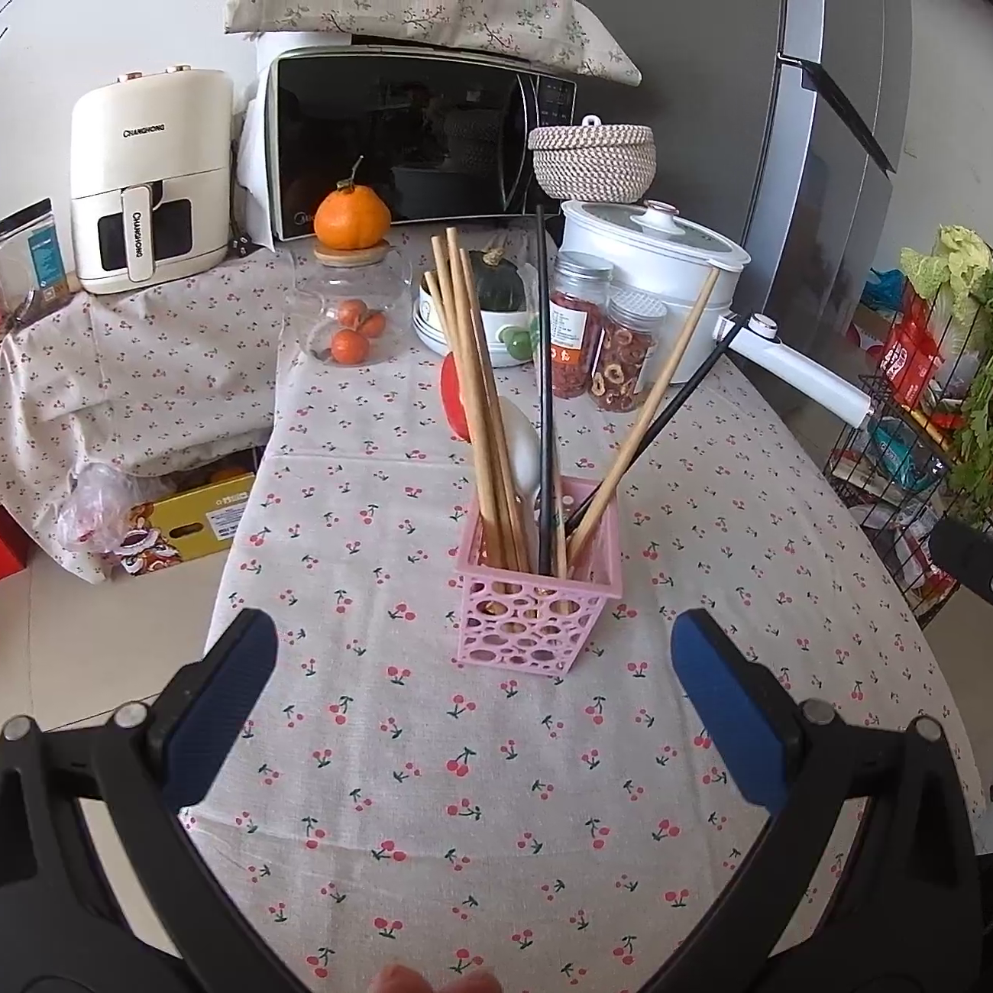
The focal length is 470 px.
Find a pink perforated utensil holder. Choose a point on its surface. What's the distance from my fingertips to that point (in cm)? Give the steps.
Where the fingertips would meet: at (471, 603), depth ≈ 13.1 cm
Pink perforated utensil holder: at (524, 622), depth ≈ 23.2 cm
Ahead = object depth - fingertip depth = 23.2 - 13.1 = 10.1 cm
Right of the fingertips ≈ 2.7 cm
Down from the fingertips ≈ 3.8 cm
Total distance = √(ahead² + right² + down²) = √(10.1² + 2.7² + 3.8²) = 11.1 cm
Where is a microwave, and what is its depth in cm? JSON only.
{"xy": [435, 125], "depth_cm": 48.7}
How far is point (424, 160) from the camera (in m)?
0.52
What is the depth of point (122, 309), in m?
0.44
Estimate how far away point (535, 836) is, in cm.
19.3
